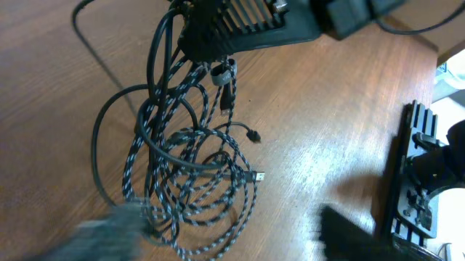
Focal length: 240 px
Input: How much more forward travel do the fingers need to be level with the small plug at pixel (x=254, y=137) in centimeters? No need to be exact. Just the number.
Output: 26
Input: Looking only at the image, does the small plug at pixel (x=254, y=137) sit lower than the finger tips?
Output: no
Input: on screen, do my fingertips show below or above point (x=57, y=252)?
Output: above
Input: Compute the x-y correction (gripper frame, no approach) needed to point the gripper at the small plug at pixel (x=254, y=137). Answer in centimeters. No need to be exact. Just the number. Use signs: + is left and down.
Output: (-3, 10)
